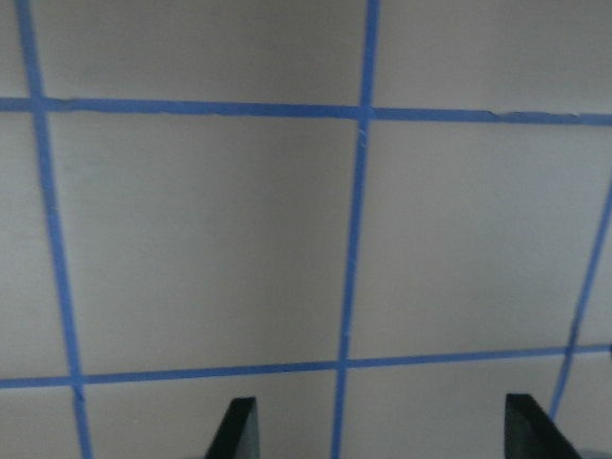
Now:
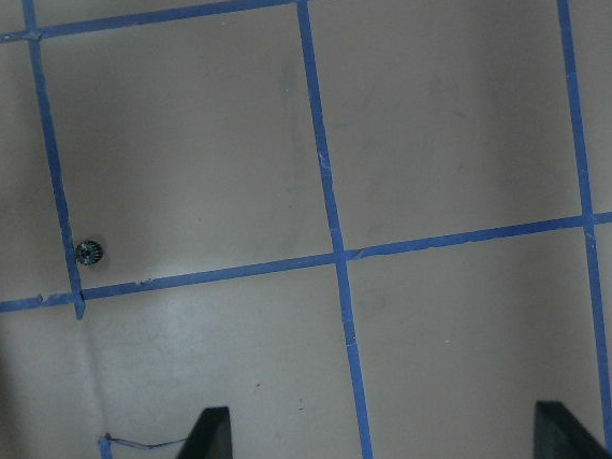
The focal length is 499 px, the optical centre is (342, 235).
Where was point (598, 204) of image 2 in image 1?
[379, 96]
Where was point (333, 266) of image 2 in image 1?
[29, 115]
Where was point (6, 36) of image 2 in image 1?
out of view
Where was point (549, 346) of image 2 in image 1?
[297, 249]
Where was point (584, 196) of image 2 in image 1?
[365, 83]
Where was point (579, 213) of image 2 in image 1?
[355, 102]
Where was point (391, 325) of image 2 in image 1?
[108, 200]
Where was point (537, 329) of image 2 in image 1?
[286, 229]
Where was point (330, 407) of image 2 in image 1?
[28, 284]
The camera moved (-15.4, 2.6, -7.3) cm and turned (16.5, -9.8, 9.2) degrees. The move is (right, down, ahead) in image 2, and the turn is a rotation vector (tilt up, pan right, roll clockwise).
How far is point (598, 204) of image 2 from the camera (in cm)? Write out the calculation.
Match in image 1: (379, 96)
Lens distortion: small
With the camera's turn undone = (379, 96) rotated by (-16.5, 9.8, -9.2) degrees = (453, 230)
Parallax in x = 453 - 598 = -145 px
Pixels from centre = 453 - 342 = 111 px
Depth = (focal length · move right - pixels from centre · move ahead) / parallax = (499 · (-15.4) - 111 · (-7.3)) / (-145) = (-7684.6 - (-810.3)) / (-145) = -6874.3 / (-145) = 47.4 cm
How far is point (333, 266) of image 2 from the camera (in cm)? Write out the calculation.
Match in image 1: (29, 115)
Lens distortion: small
With the camera's turn undone = (29, 115) rotated by (-16.5, 9.8, -9.2) degrees = (138, 304)
Parallax in x = 138 - 333 = -195 px
Pixels from centre = 138 - 342 = -204 px
Depth = (focal length · move right - pixels from centre · move ahead) / parallax = (499 · (-15.4) - (-204) · (-7.3)) / (-195) = (-7684.6 - 1489.2) / (-195) = -9173.8 / (-195) = 47.0 cm
